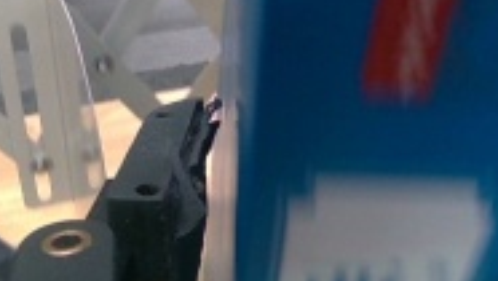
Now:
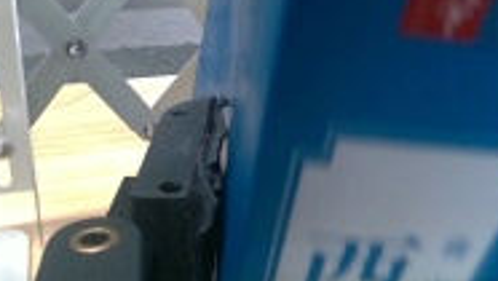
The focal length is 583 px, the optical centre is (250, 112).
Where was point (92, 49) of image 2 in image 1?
[120, 65]
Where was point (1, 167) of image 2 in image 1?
[41, 182]
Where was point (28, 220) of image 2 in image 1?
hidden
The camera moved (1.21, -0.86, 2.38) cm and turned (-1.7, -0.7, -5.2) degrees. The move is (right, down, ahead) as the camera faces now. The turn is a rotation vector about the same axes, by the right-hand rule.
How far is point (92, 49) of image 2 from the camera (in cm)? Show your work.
Match in image 1: (120, 65)
Lens distortion: small
Corrected for the turn = (120, 65) rotated by (1.7, 0.7, 5.2) degrees = (133, 36)
Parallax in x = 133 - 92 = 41 px
Pixels from centre = 133 - 250 = -117 px
Depth = (focal length * move right - pixels from centre * move ahead) / parallax = (583 * 1.21 - (-117) * 2.38) / 41 = (705.43 - (-278.46)) / 41 = 983.89 / 41 = 24.0 cm
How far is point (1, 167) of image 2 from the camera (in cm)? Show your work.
Match in image 1: (41, 182)
Lens distortion: small
Corrected for the turn = (41, 182) rotated by (1.7, 0.7, 5.2) degrees = (45, 146)
Parallax in x = 45 - 1 = 44 px
Pixels from centre = 45 - 250 = -205 px
Depth = (focal length * move right - pixels from centre * move ahead) / parallax = (583 * 1.21 - (-205) * 2.38) / 44 = (705.43 - (-487.9)) / 44 = 1193.33 / 44 = 27.1 cm
